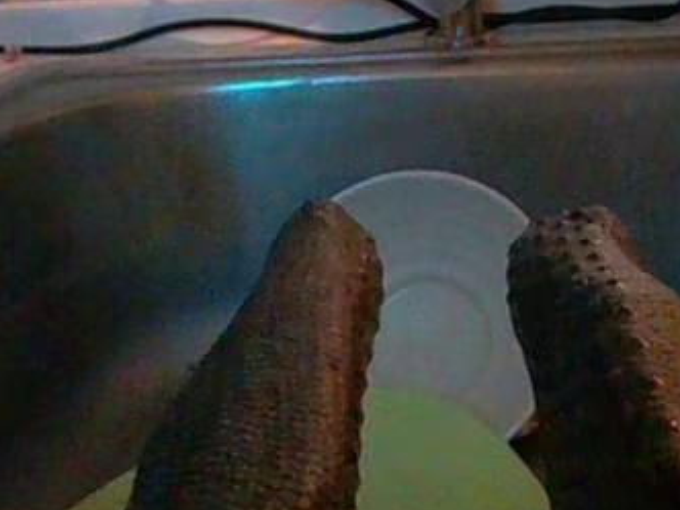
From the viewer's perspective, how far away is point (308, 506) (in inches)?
2.45

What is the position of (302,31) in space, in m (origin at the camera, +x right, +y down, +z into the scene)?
(-0.025, -0.151, 0.540)

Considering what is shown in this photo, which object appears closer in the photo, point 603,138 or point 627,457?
point 627,457

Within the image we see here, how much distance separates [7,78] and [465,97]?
278 mm

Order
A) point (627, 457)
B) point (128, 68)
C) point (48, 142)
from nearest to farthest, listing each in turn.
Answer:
point (627, 457), point (48, 142), point (128, 68)

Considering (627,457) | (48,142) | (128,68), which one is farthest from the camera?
(128,68)

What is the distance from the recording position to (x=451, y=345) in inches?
18.11

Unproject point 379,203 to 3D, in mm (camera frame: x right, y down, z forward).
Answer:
(23, -30, 468)

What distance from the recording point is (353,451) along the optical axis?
6.8 centimetres

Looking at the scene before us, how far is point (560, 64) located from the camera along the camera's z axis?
0.468 metres

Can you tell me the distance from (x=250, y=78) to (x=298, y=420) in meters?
0.438

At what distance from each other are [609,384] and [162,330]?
454 mm

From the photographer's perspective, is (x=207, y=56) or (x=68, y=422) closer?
(x=68, y=422)

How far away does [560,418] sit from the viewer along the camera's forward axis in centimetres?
8.2

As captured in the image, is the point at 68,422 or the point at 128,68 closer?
the point at 68,422

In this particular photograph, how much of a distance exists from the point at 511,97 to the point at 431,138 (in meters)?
0.054

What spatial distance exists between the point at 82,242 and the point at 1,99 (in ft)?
0.312

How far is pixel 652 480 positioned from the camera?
63 mm

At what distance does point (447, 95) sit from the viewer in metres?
0.478

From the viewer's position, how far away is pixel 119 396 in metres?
0.475

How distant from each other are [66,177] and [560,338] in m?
0.403

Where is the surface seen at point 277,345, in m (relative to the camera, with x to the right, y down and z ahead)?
(-0.005, 0.008, 0.073)

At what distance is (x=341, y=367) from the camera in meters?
0.072
